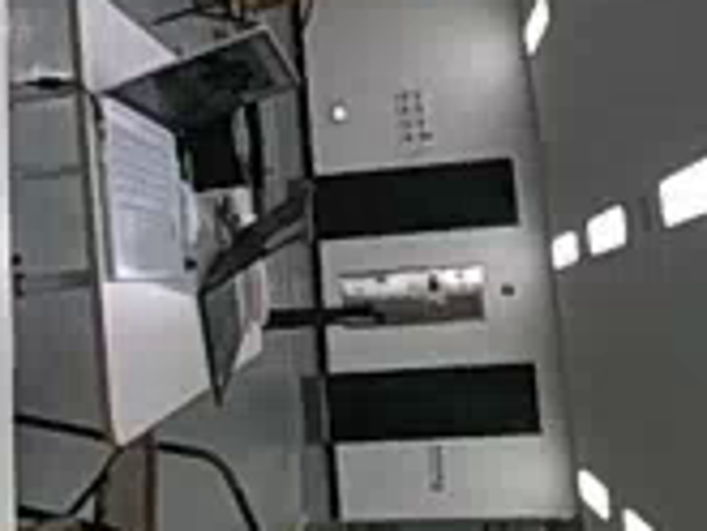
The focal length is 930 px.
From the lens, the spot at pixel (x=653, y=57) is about 5.59 m away.
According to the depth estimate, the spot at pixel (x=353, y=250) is 8.00 m from the camera.
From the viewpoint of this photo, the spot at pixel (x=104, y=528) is 1.78 m away.
